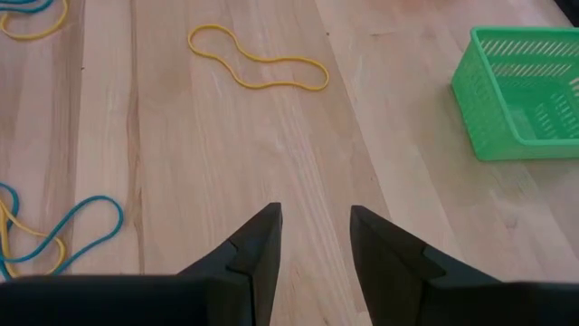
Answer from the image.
> relative position of the green basket located at (x=516, y=80) wrt fingertips in gripper coords
Options: left by 0.22 m, then up by 0.03 m, then forward by 0.21 m | right by 0.22 m, then up by 0.03 m, then forward by 0.21 m | right by 0.22 m, then down by 0.03 m, then forward by 0.21 m | left by 0.22 m, then down by 0.03 m, then forward by 0.21 m
right by 0.22 m, then up by 0.03 m, then forward by 0.21 m
